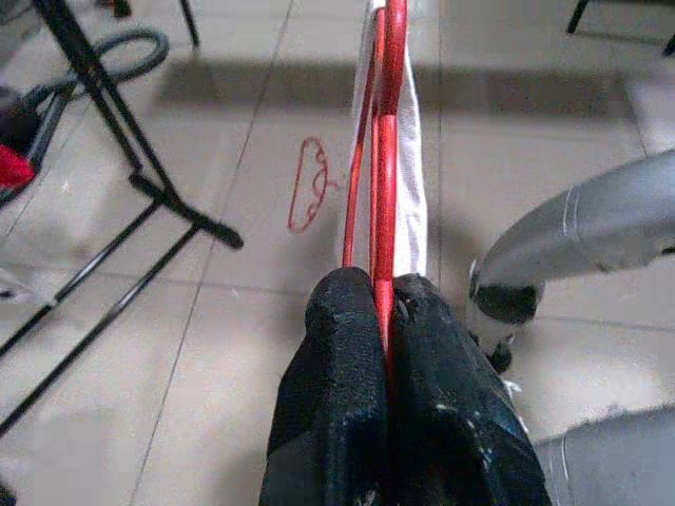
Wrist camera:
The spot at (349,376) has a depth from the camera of 0.06 metres.
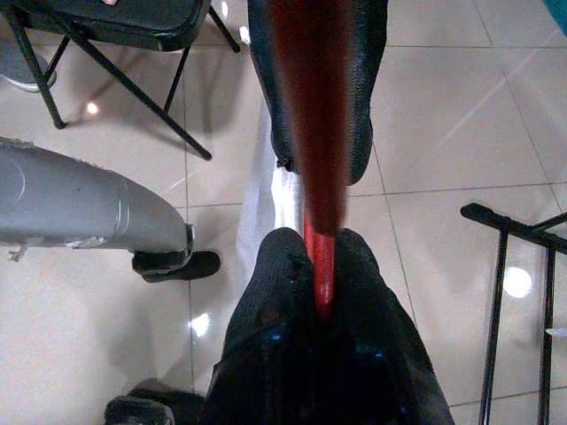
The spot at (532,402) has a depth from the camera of 0.87 metres.
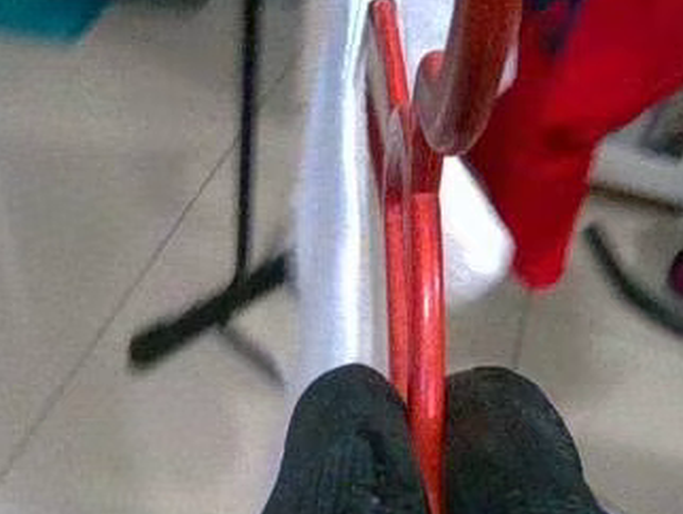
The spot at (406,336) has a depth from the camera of 0.09 metres.
